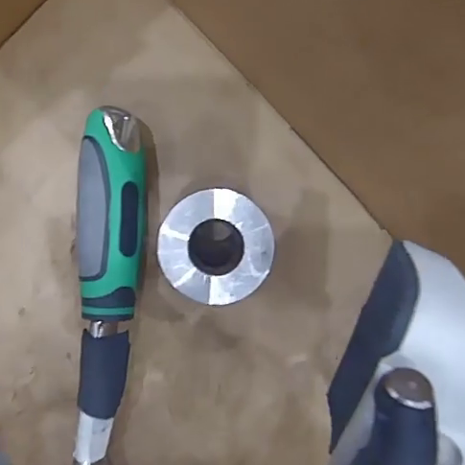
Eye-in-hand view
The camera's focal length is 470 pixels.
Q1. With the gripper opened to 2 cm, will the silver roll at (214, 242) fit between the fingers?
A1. No.

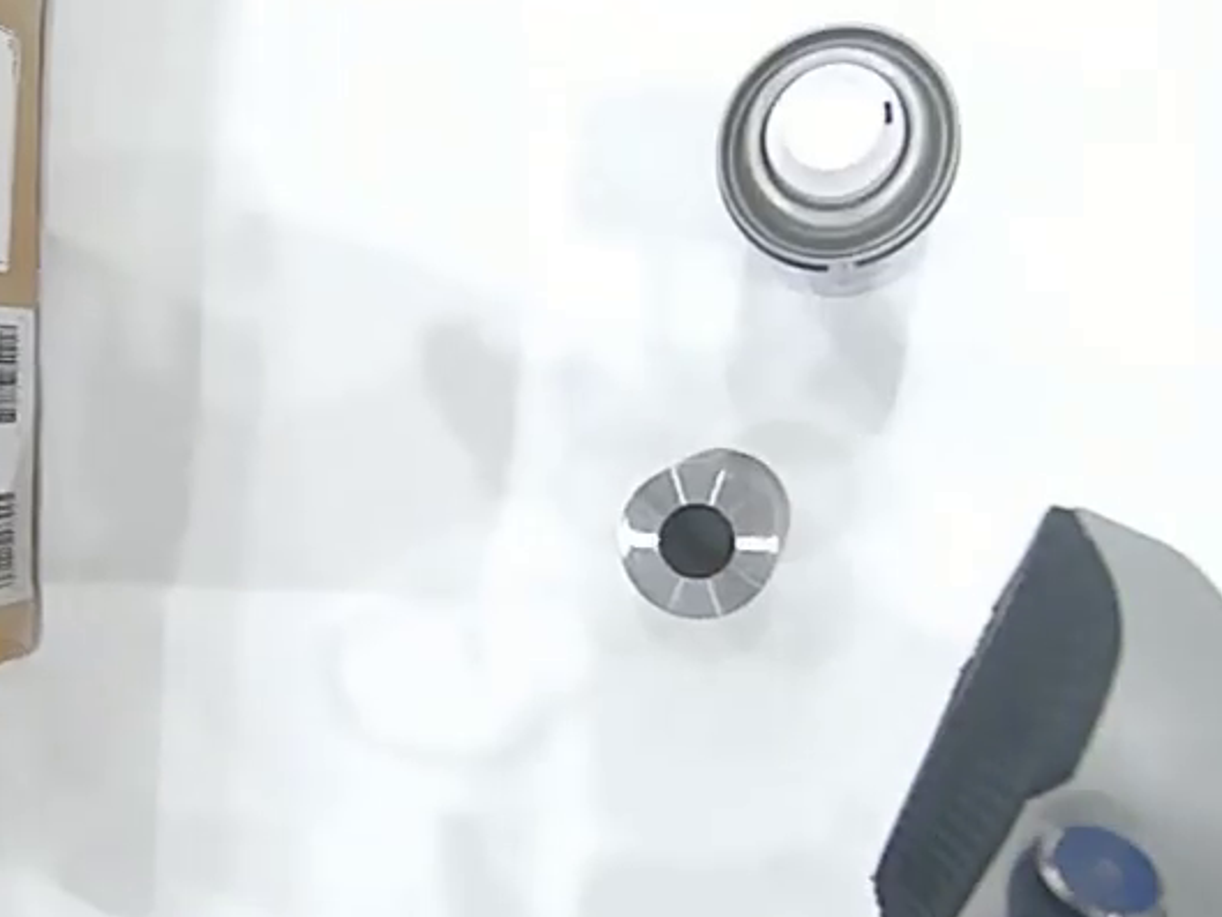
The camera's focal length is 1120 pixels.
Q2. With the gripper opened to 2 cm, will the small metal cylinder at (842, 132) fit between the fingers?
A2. No.

